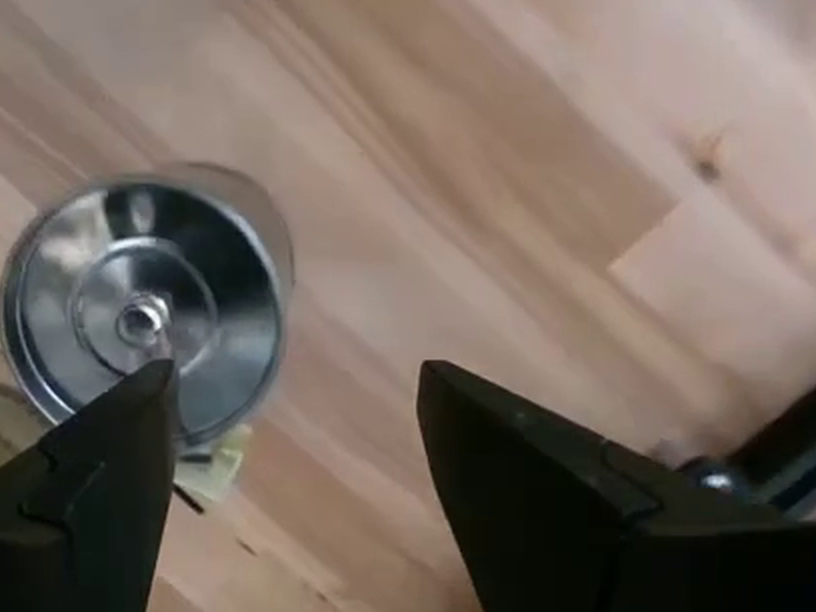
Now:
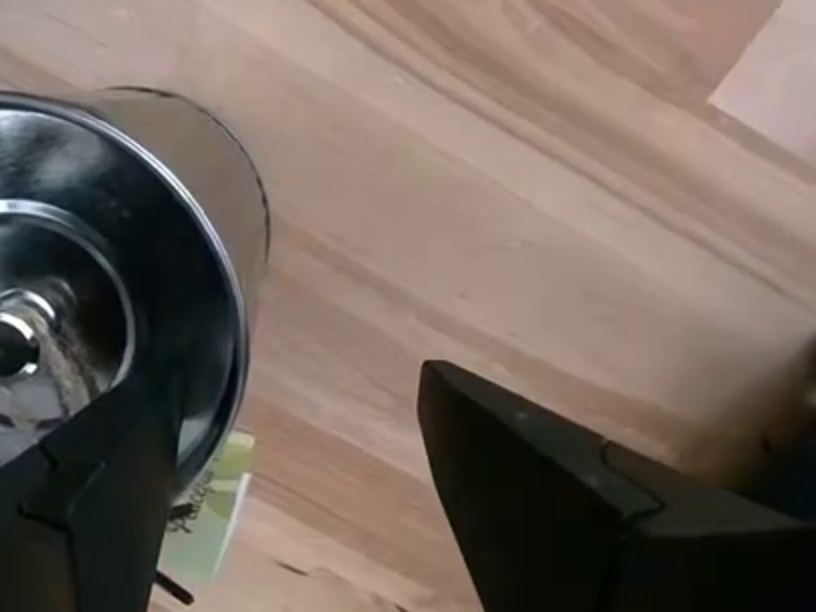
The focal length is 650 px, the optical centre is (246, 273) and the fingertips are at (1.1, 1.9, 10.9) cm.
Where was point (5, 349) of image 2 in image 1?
[137, 327]
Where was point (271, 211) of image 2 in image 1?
[295, 274]
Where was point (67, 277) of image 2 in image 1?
[173, 292]
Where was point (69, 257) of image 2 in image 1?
[180, 280]
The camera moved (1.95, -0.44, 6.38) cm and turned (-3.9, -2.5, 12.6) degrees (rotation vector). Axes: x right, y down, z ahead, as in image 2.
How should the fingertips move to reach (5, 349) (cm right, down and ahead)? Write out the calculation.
Same point in image 1: (137, 327)
Lens distortion: small
With the camera's turn undone = (137, 327) rotated by (3.9, 2.5, -12.6) degrees = (176, 302)
Parallax in x = 176 - 5 = 171 px
Pixels from centre = 176 - 246 = -70 px
Depth = (focal length * move right - pixels from centre * move ahead) / parallax = (650 * 1.95 - (-70) * 6.38) / 171 = (1267.5 - (-446.6)) / 171 = 1714.1 / 171 = 10.0 cm
Right of the camera = (x - centre x) * depth / focal length = (5 - 246) * 10.0 / 650 = -3.7 cm
Down from the camera = (y - centre y) * depth / focal length = (349 - 273) * 10.0 / 650 = 1.2 cm
From the fingertips = (right, down, depth) - fingertips = (-3.7, 1.2, 10.0) - (1.1, 1.9, 10.9) = (-4.8, -0.7, -0.9) cm
Between the fingers? maybe
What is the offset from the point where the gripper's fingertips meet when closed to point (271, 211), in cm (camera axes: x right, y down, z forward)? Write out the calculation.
Same point in image 1: (295, 274)
Lens distortion: small
With the camera's turn undone = (295, 274) rotated by (3.9, 2.5, -12.6) degrees = (318, 216)
Parallax in x = 318 - 271 = 47 px
Pixels from centre = 318 - 246 = 72 px
Depth = (focal length * move right - pixels from centre * move ahead) / parallax = (650 * 1.95 - 72 * 6.38) / 47 = (1267.5 - 459.36) / 47 = 808.14 / 47 = 17.2 cm
Right of the camera = (x - centre x) * depth / focal length = (271 - 246) * 17.2 / 650 = 0.7 cm
Down from the camera = (y - centre y) * depth / focal length = (211 - 273) * 17.2 / 650 = -1.6 cm
From the fingertips = (right, down, depth) - fingertips = (0.7, -1.6, 17.2) - (1.1, 1.9, 10.9) = (-0.4, -3.5, 6.3) cm
Between the fingers? no
